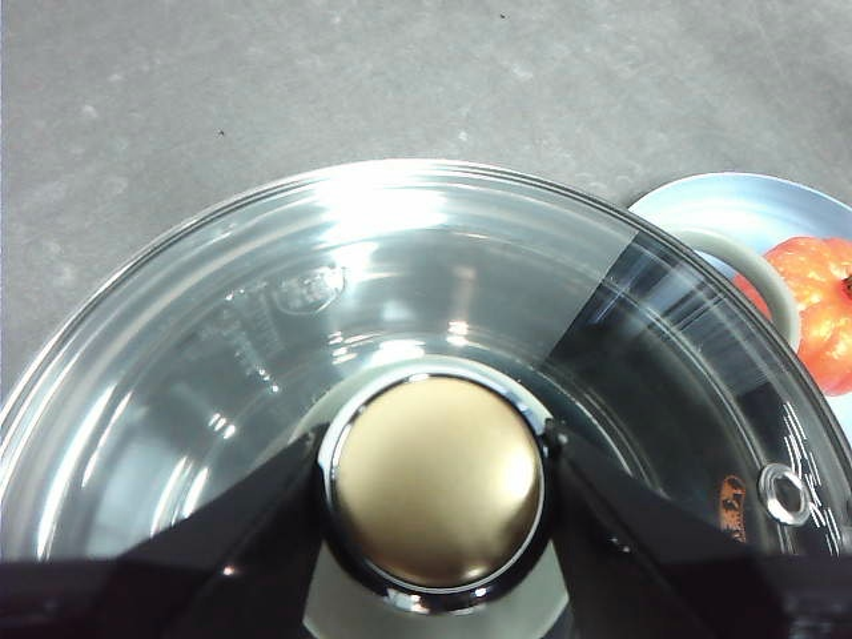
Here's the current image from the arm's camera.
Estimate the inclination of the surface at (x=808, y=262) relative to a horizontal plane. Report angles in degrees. 12 deg.
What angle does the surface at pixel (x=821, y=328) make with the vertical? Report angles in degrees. 77 deg.
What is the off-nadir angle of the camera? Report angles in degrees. 26 deg.
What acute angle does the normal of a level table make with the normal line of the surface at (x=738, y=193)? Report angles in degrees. 37 deg.
